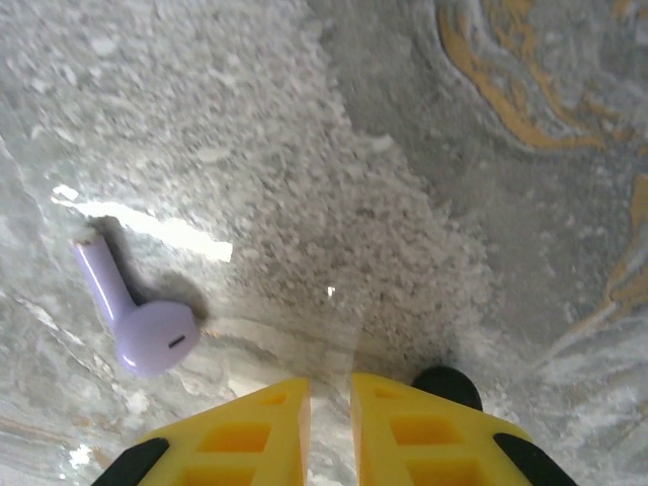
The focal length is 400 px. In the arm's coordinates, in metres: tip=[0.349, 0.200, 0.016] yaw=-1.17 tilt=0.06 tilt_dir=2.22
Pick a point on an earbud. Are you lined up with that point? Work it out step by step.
Earbud: pixel (156, 333)
Spot straight below the gripper: (330, 385)
Gap right in the picture ≈ -0.033 m
Gap up in the picture ≈ 0.024 m
Picture right, in the arm's axes = (cos(yaw), sin(yaw)) = (cos(-1.17), sin(-1.17)) = (0.390, -0.921)
Picture up, in the arm's axes = (-sin(yaw), cos(yaw)) = (0.921, 0.390)
Move = gap right * picture right + gap up * picture up = -0.033 * (0.390, -0.921) + 0.024 * (0.921, 0.390) = (0.009, 0.040) m
New position = tip + move = (0.349, 0.200) + (0.009, 0.040) = (0.358, 0.240) m
Length of the move = sqrt(0.009^2 + 0.040^2) = 0.041 m
Lined up (within 0.02 m)? 0.041 >= 0.02, so no
